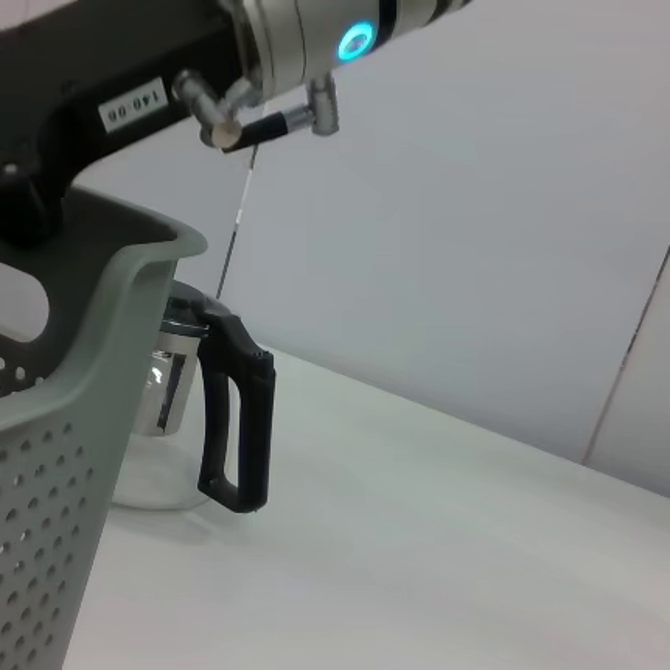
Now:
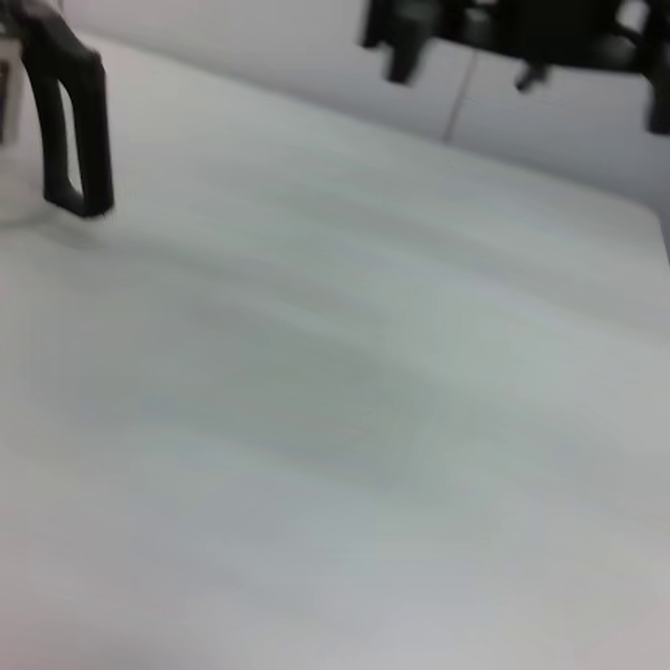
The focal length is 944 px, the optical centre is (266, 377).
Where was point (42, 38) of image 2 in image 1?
[219, 336]
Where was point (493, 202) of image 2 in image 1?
[646, 530]
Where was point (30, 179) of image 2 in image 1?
[187, 467]
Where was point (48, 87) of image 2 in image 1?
[219, 382]
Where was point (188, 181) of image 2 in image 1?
[332, 480]
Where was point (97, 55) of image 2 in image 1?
[269, 354]
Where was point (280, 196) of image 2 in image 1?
[425, 503]
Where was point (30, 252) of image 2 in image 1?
[178, 541]
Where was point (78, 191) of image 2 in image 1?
[232, 485]
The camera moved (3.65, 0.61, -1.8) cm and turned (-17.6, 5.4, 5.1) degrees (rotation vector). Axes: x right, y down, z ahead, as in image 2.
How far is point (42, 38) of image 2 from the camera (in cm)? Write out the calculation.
Match in image 1: (219, 336)
Lens distortion: small
Without the rotation = (219, 336) rotated by (17.6, -5.4, -5.1) degrees = (105, 39)
Shift in x = 105 - 42 = 63 px
Pixels from centre = 105 - 266 = -161 px
Depth = (focal length × move right - pixels from centre × move ahead) / shift = (944 × 3.65 - (-161) × (-1.8)) / 63 = (3445.6 - 289.8) / 63 = 3155.8 / 63 = 50.1 cm
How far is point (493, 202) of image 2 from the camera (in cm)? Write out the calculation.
Match in image 1: (646, 530)
Lens distortion: small
Without the rotation = (646, 530) rotated by (17.6, -5.4, -5.1) degrees = (545, 208)
Shift in x = 545 - 493 = 52 px
Pixels from centre = 545 - 266 = 279 px
Depth = (focal length × move right - pixels from centre × move ahead) / shift = (944 × 3.65 - 279 × (-1.8)) / 52 = (3445.6 - (-502.2)) / 52 = 3947.8 / 52 = 75.9 cm
